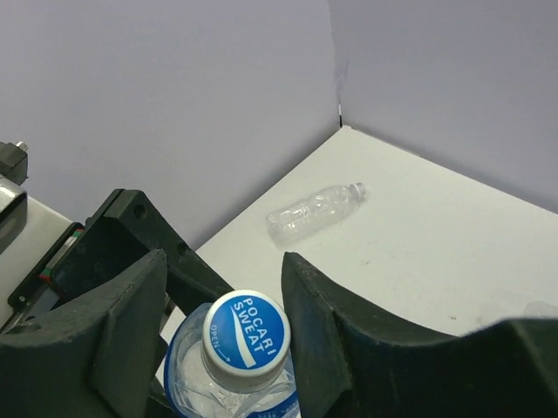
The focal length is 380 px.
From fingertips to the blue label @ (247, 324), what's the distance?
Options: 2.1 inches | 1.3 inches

1.3 inches

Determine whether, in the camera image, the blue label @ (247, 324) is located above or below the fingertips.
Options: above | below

below

